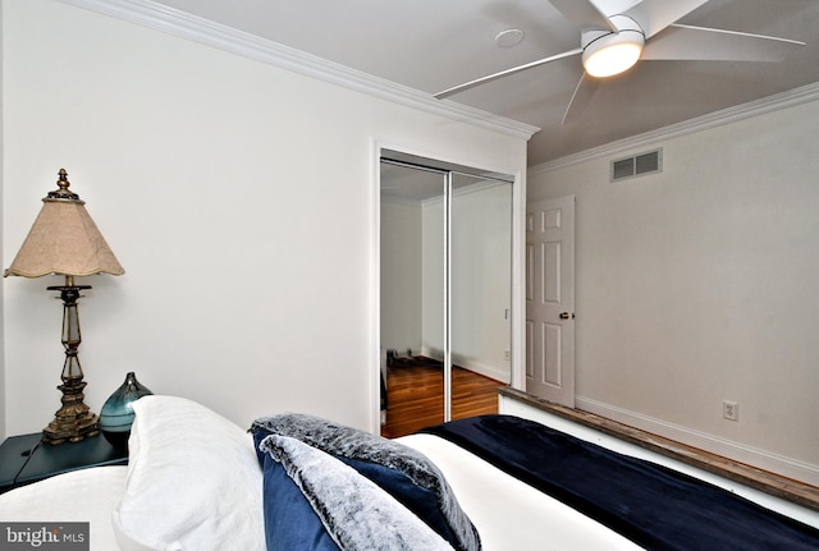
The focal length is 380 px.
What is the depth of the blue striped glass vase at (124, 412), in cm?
140.5
